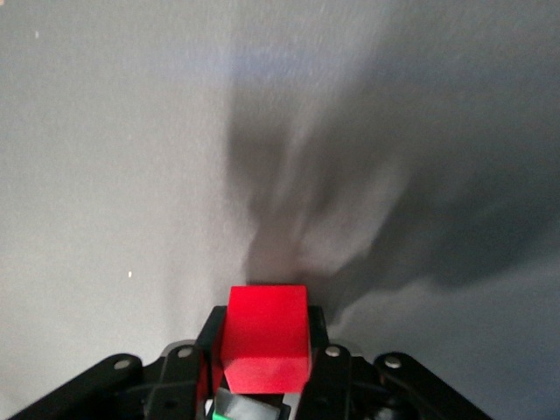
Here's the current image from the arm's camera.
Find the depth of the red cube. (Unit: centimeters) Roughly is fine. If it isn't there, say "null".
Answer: 13
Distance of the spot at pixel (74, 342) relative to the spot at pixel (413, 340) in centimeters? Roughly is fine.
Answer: 24
